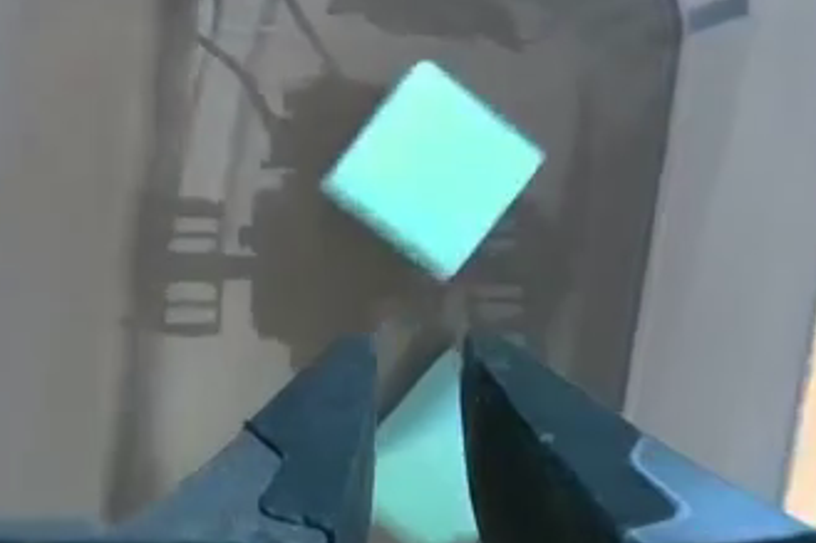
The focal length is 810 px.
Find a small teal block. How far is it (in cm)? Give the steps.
Position in the image: (432, 172)
Edges: (382, 235), (485, 105)
Apparent span = √((485 - 382)² + (235 - 105)²) = 166 px
Physical span ≈ 3.3 cm
Distance from the camera = focal length · physical span / apparent span = 810 · 3.3 / 166 = 16.1 cm
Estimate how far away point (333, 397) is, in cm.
8.3
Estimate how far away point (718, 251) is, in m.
0.199
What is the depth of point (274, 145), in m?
0.192
